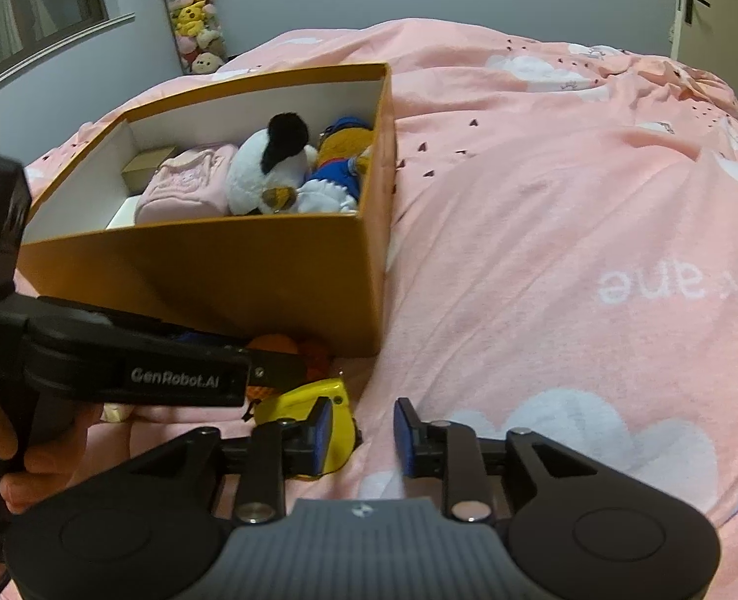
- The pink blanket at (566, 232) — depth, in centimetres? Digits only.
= 16.2
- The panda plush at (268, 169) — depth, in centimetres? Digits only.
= 25.5
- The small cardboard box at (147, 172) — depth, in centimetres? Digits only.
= 31.5
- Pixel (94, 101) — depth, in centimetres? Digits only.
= 112.6
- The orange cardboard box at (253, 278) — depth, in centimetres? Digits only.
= 17.7
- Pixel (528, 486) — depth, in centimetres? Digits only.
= 6.3
